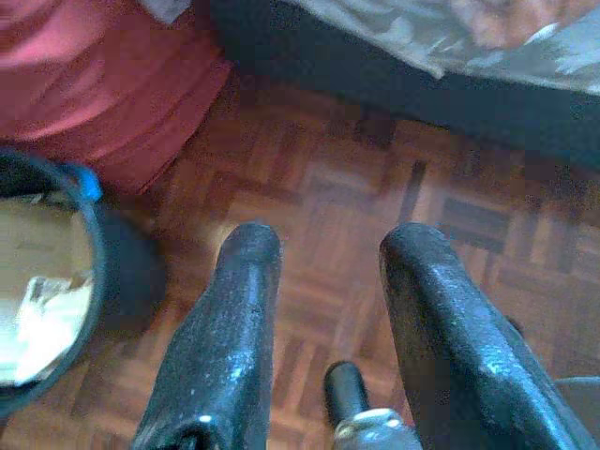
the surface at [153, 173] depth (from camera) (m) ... 0.643
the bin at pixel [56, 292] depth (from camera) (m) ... 0.487
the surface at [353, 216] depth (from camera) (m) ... 0.682
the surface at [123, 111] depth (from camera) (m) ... 0.469
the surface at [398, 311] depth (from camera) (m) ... 0.089
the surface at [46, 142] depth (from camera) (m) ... 0.428
